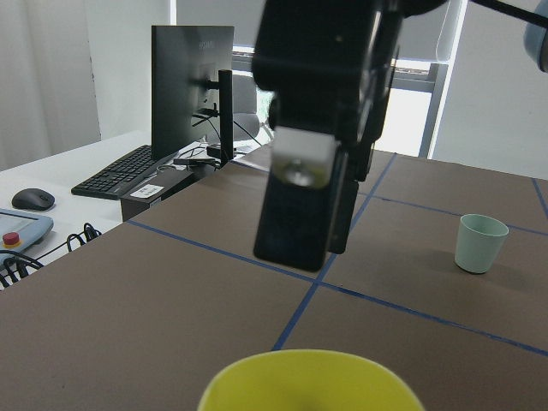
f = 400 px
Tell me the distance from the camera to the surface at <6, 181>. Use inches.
45.0 inches
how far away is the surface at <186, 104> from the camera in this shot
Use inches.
43.6 inches
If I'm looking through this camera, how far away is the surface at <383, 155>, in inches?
50.1 inches
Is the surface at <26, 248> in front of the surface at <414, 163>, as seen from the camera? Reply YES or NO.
YES
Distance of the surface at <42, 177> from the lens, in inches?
46.9 inches
